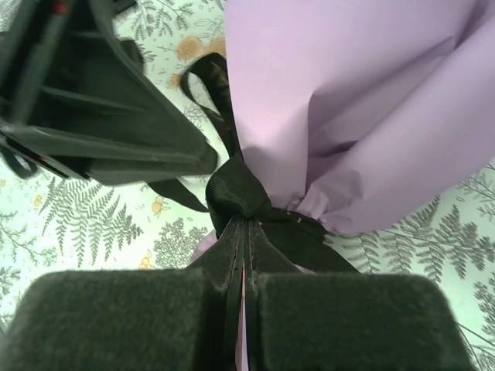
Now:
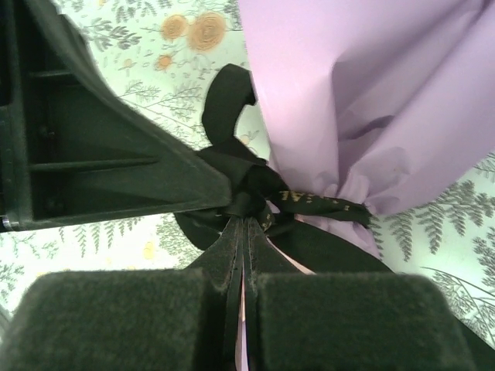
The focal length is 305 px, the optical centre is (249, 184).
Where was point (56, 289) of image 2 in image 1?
on the gripper
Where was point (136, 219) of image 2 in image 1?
[135, 232]
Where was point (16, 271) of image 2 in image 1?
[12, 275]
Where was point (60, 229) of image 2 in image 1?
[60, 237]
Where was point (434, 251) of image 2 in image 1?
hidden
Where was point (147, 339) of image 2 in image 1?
on the gripper
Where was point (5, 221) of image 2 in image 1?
moved
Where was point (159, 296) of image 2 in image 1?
on the gripper
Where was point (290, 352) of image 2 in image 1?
on the gripper
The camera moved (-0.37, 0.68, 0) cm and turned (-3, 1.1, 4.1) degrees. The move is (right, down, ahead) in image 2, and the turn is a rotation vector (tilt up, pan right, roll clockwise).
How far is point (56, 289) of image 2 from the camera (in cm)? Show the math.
Match in image 1: it moves with the camera, so can't triangulate
Depth ≈ 3.3 cm
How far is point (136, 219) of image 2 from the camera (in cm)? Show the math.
Match in image 1: (135, 232)
Lens distortion: small
Corrected for the turn = (135, 232) rotated by (3, -1.1, -4.1) degrees = (132, 224)
Parallax in y = 224 - 219 = 5 px, too small to triangulate
Depth ≈ 30.0 cm
